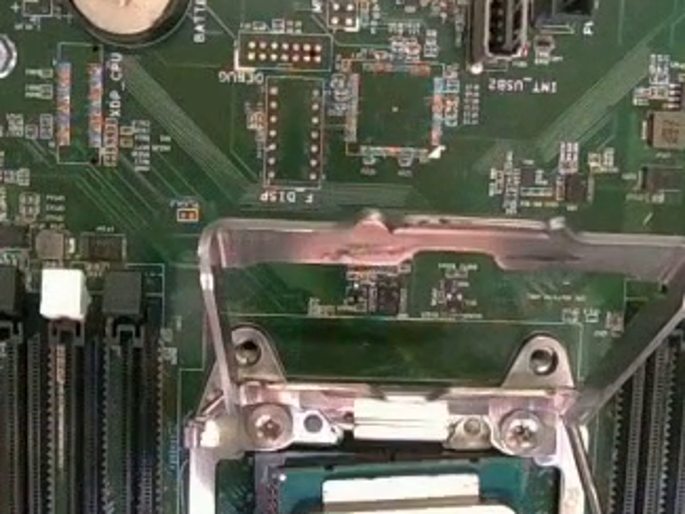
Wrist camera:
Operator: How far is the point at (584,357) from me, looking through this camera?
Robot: 0.161 m
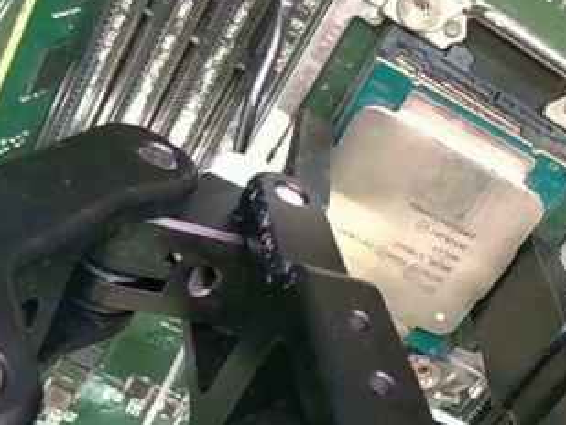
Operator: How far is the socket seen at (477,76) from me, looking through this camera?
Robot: 0.146 m
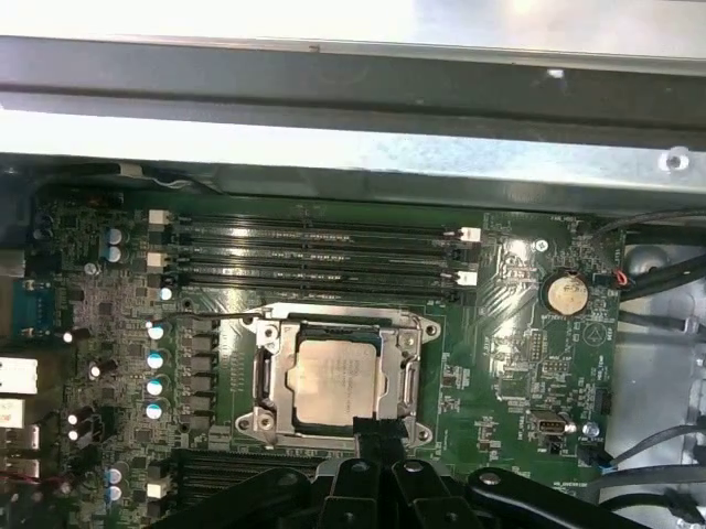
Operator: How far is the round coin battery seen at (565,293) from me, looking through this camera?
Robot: 0.219 m
